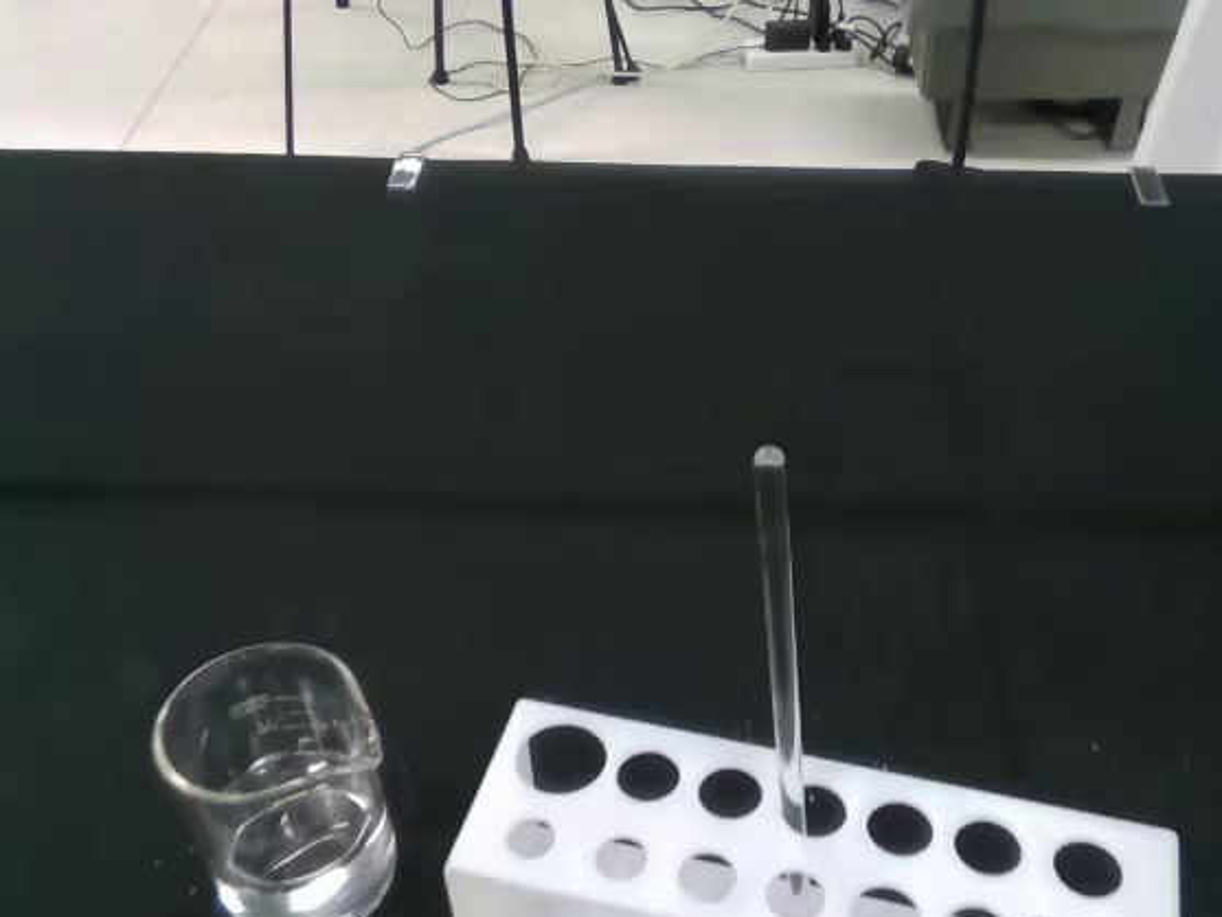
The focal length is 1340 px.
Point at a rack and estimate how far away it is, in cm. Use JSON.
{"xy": [815, 902], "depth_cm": 42.4}
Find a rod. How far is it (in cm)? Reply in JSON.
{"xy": [777, 637], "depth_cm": 37.1}
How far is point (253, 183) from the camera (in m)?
0.89
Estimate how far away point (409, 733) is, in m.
0.57
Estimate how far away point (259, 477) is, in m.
0.68
